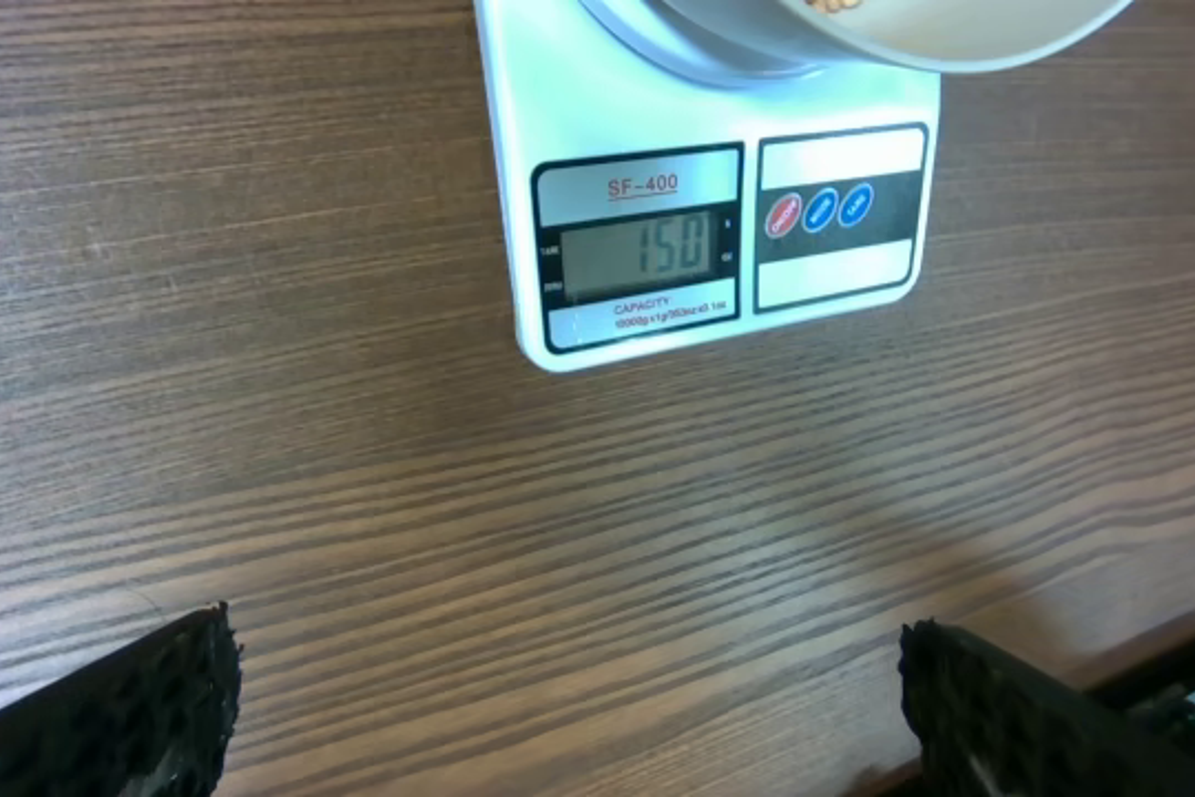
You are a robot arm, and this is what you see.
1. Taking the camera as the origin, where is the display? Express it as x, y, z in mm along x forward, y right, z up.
213, 11, 43
